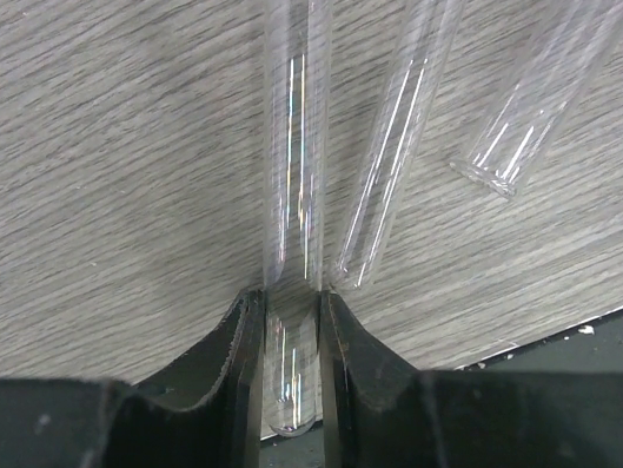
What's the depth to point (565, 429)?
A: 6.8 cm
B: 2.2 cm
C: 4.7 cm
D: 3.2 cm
D
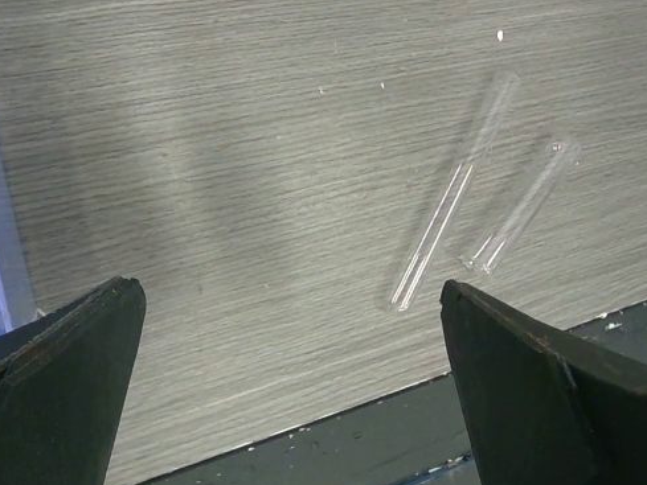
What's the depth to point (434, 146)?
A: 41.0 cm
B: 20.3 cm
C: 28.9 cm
C
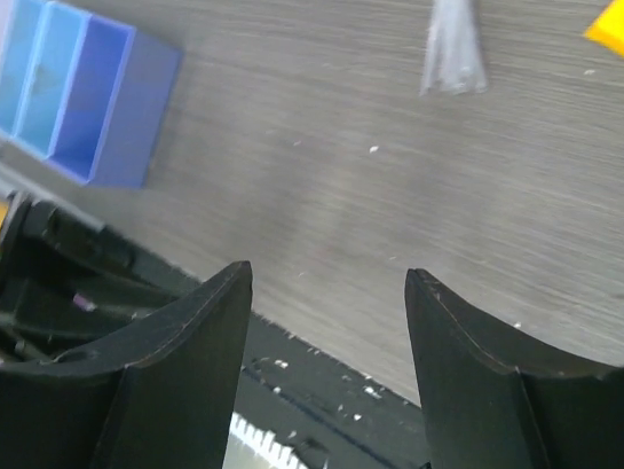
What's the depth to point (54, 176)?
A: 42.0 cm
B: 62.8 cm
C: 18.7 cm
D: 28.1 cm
B
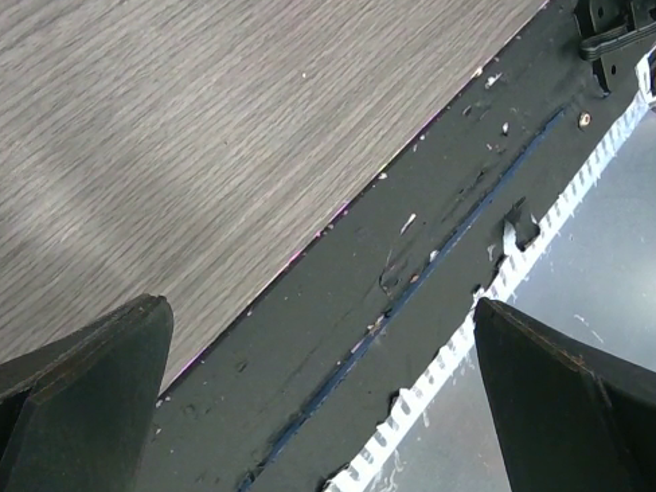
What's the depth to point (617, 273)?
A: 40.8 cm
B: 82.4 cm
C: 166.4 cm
A
